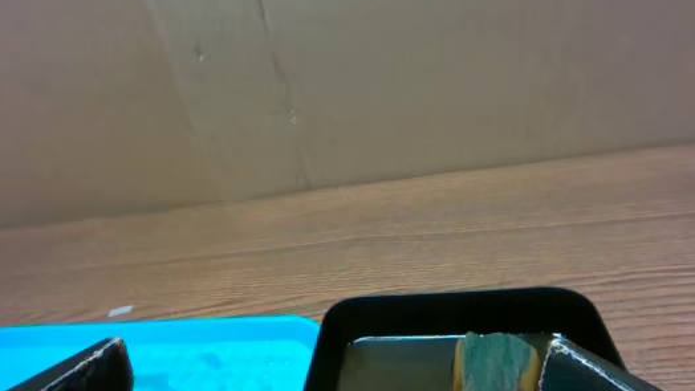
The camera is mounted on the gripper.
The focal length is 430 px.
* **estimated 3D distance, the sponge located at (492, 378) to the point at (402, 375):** 6.9 centimetres
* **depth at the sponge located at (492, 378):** 26.3 centimetres
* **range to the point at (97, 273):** 55.0 centimetres
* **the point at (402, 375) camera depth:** 30.7 centimetres
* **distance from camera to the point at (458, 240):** 45.9 centimetres
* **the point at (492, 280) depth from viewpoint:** 39.0 centimetres
